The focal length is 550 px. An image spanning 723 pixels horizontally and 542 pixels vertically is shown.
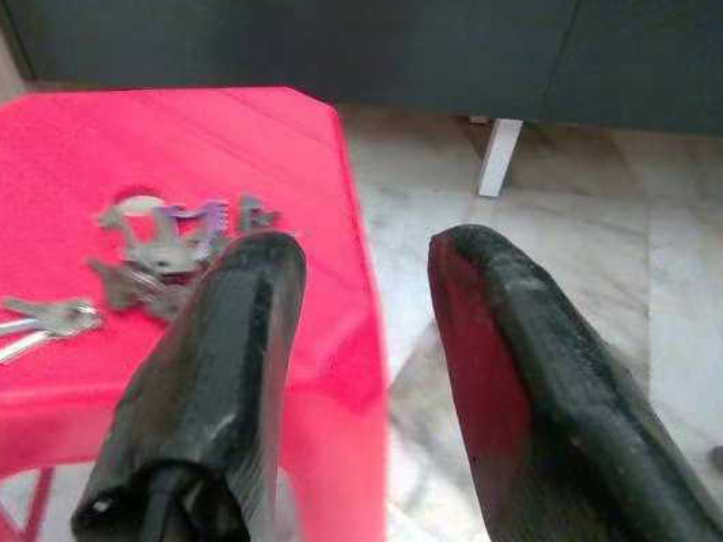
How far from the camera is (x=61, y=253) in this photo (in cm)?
31.1

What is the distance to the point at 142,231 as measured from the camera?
0.323 meters

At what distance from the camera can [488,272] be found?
0.075 meters

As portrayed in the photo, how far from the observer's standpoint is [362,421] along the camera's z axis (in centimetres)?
30.8

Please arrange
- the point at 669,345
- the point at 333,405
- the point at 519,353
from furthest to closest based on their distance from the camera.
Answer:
1. the point at 669,345
2. the point at 333,405
3. the point at 519,353

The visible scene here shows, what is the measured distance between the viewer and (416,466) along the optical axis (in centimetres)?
68.5

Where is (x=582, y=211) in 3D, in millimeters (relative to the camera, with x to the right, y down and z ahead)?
(410, -112, 1037)

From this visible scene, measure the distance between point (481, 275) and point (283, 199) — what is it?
0.947 ft

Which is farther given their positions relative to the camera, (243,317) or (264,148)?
(264,148)

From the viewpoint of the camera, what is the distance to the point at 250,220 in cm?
32.9

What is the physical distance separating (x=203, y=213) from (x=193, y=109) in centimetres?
13.6

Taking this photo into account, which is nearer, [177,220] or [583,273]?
[177,220]

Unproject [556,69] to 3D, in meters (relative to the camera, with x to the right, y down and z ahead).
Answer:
(0.278, -0.287, 0.789)

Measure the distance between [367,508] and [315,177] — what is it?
0.767 ft

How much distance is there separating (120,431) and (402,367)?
2.423 ft

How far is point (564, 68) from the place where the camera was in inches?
30.95

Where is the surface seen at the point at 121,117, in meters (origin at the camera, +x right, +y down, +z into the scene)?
(-0.184, -0.118, 0.410)

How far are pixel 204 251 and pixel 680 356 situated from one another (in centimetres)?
78.3

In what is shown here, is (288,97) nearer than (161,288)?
No

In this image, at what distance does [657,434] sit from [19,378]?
0.281 m

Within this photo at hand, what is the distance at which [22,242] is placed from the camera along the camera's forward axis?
1.033 feet

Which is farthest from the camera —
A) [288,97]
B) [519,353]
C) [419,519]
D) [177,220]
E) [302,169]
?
[419,519]

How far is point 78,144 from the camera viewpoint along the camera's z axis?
0.382 metres
